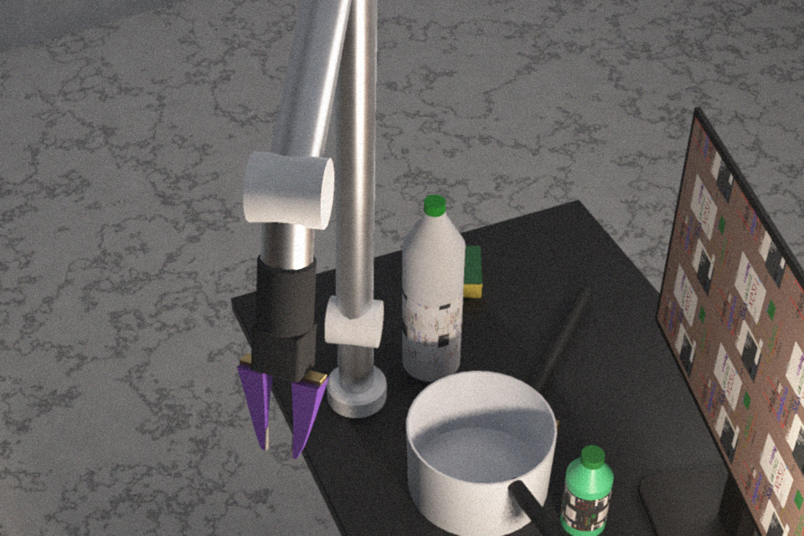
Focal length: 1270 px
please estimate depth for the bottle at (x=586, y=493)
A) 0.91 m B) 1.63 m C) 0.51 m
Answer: B) 1.63 m
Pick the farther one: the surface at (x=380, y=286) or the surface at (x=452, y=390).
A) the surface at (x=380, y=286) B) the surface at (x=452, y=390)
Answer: A) the surface at (x=380, y=286)
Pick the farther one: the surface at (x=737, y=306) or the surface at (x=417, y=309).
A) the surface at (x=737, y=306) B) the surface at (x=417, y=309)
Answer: B) the surface at (x=417, y=309)
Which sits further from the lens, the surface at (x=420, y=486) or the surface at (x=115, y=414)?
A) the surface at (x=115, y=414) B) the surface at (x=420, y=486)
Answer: A) the surface at (x=115, y=414)
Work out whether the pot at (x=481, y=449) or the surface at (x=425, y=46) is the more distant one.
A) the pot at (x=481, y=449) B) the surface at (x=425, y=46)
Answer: B) the surface at (x=425, y=46)
